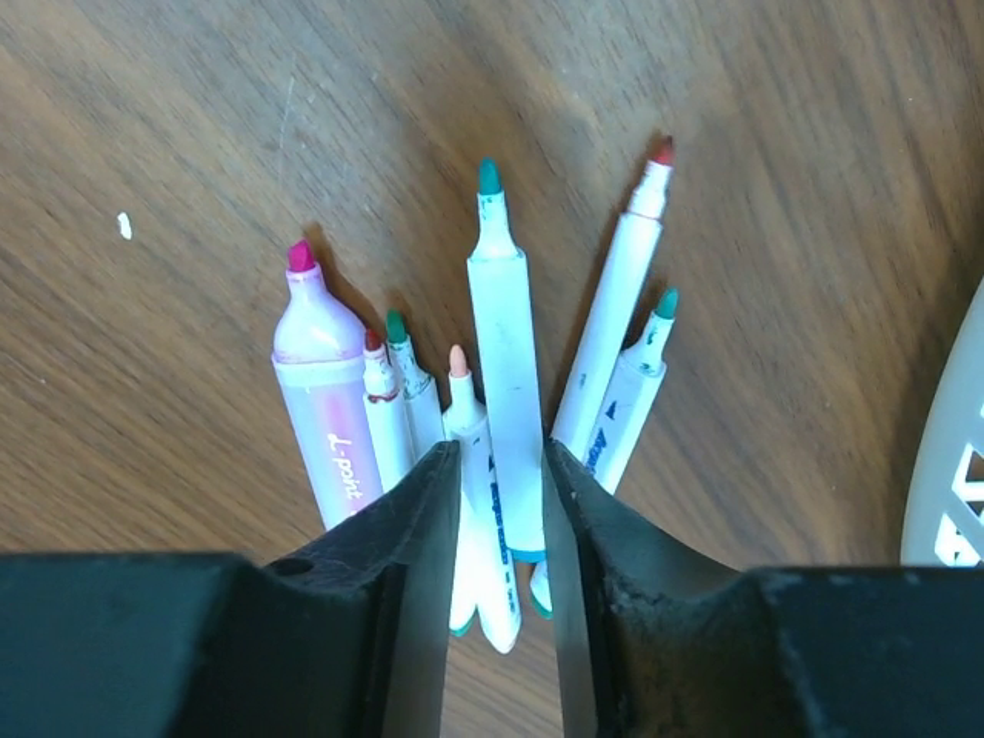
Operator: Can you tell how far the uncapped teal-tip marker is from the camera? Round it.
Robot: 13 centimeters or so.
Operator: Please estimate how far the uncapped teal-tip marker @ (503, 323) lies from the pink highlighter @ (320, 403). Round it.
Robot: About 5 centimeters apart.
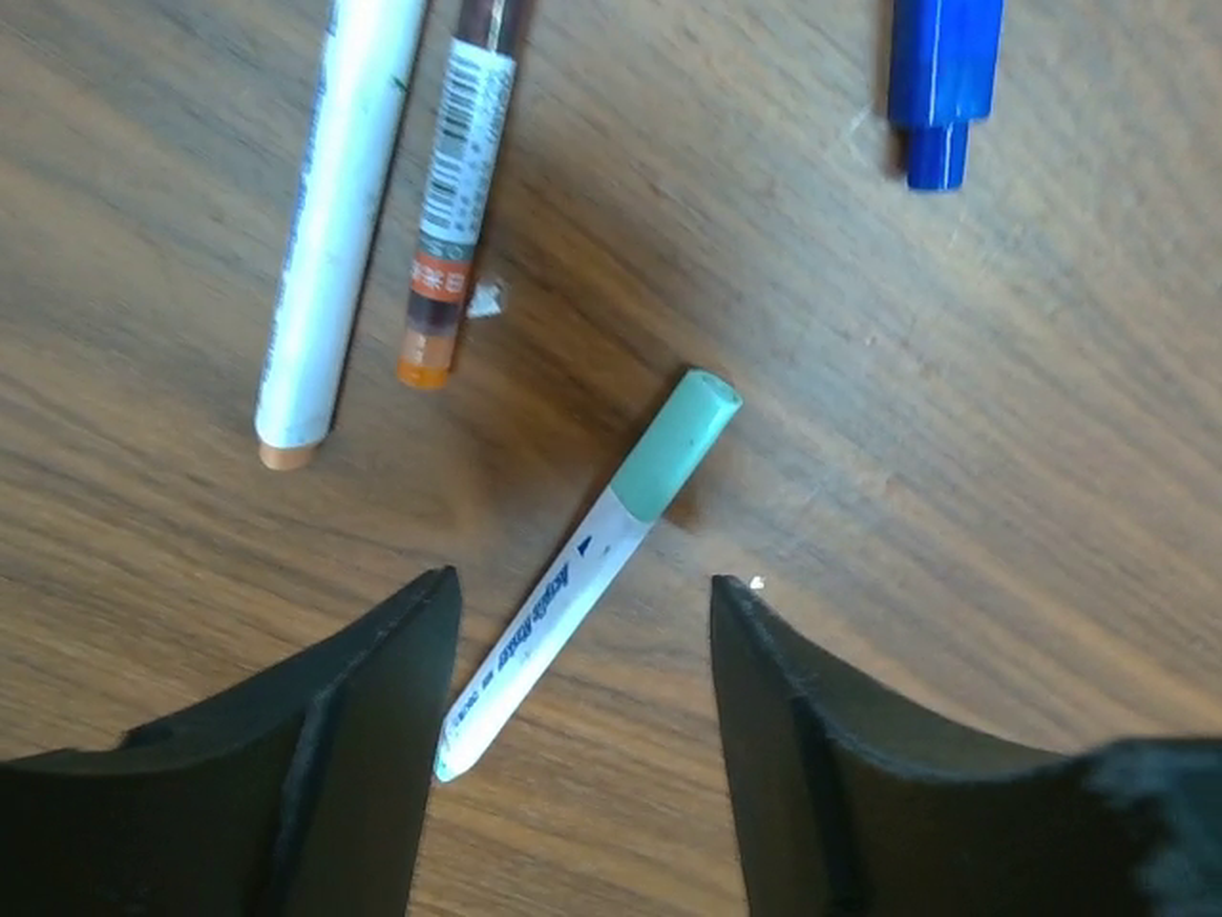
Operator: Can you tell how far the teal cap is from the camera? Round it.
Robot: 14 centimeters or so.
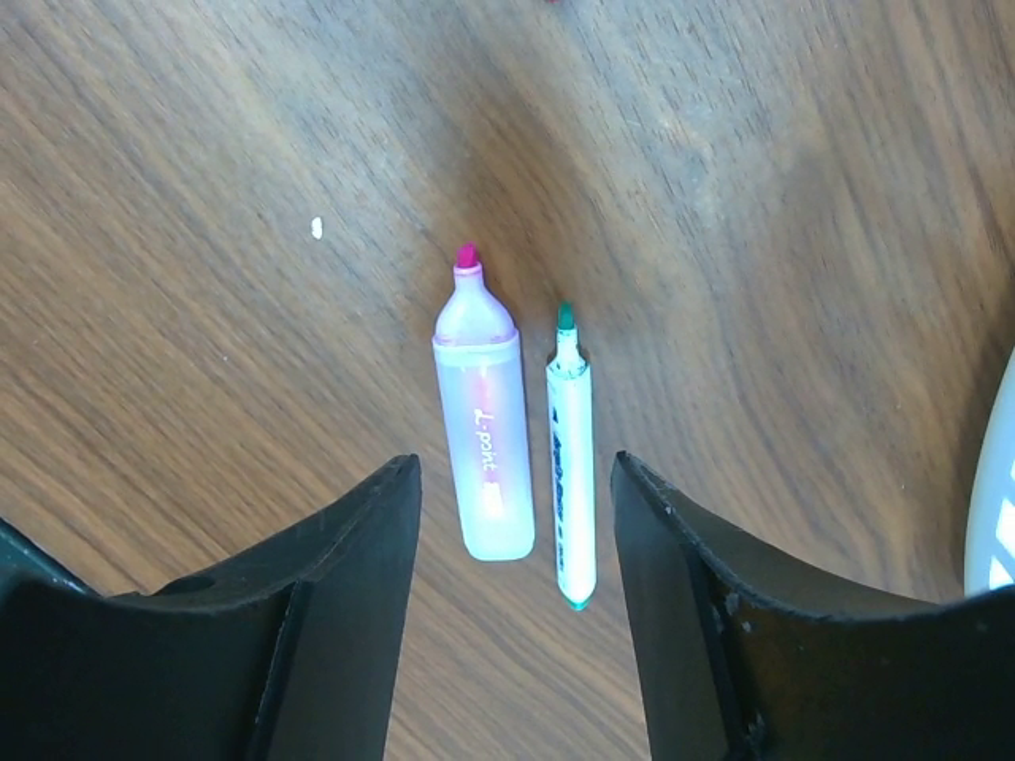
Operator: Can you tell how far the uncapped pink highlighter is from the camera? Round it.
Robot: 18 centimeters or so.
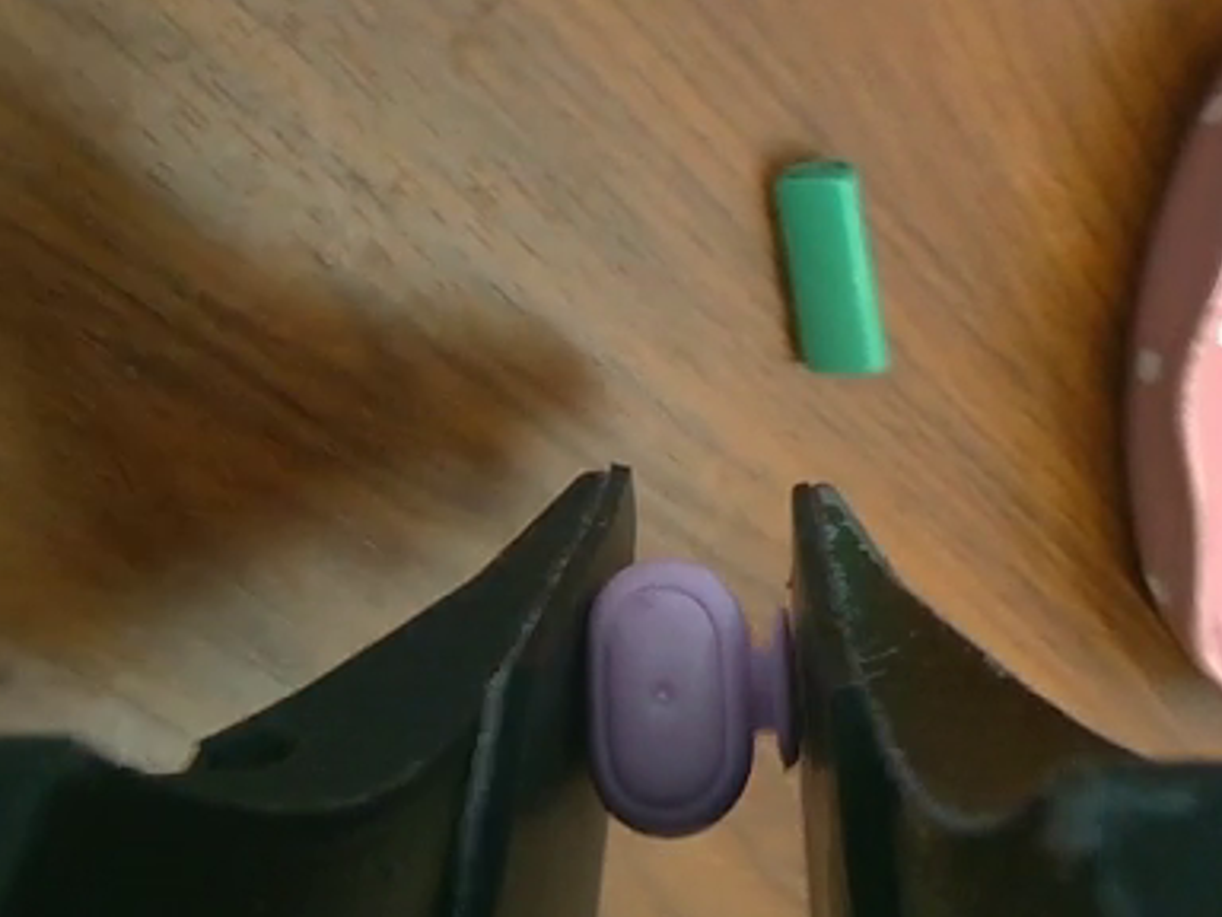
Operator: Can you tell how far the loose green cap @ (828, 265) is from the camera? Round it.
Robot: 18 centimeters or so.
